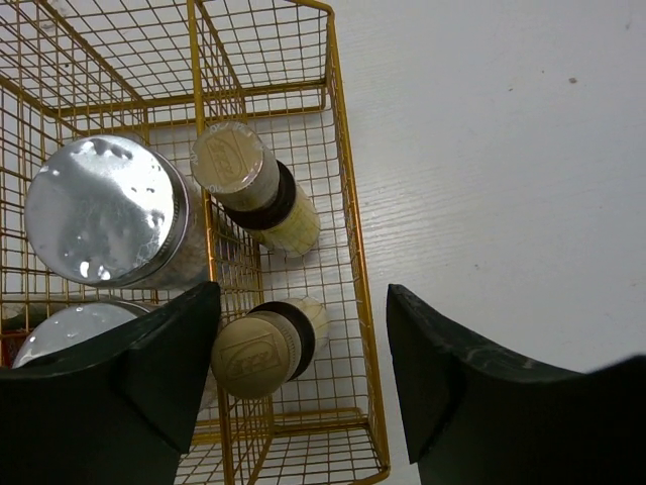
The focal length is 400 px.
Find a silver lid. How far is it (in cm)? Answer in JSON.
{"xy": [106, 204], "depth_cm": 14.7}
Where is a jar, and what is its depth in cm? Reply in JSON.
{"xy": [267, 348], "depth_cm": 11.7}
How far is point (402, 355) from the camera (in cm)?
12.0
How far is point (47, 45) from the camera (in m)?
0.35
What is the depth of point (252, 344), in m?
0.12
